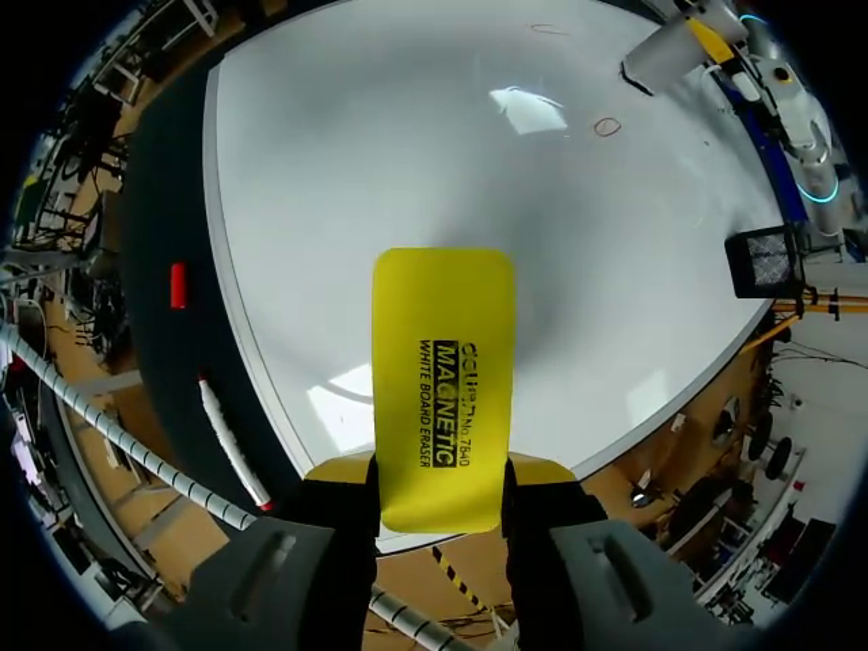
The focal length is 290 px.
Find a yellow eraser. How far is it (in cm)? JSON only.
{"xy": [444, 301], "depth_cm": 8.8}
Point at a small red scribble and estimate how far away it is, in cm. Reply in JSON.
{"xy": [606, 128], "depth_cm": 17.9}
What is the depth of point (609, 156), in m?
0.181
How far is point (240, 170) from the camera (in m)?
0.164
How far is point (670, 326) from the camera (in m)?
0.193
